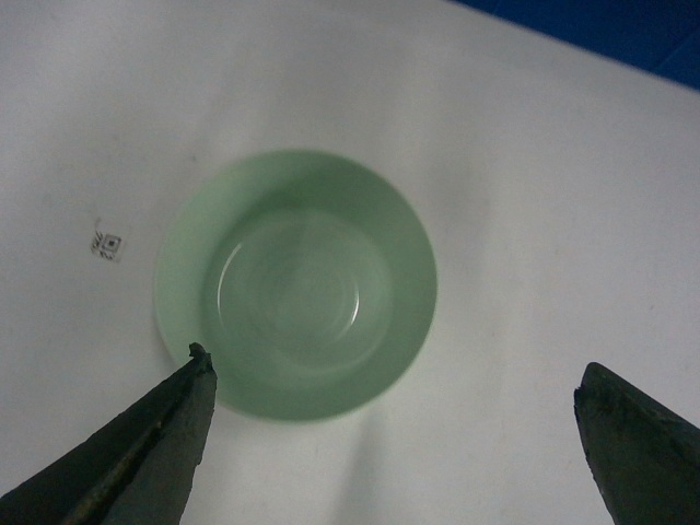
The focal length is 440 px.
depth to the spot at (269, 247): 23.0 cm
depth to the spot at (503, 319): 23.9 cm
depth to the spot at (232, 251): 22.7 cm
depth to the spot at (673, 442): 7.5 cm
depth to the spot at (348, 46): 26.6 cm
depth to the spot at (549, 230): 25.6 cm
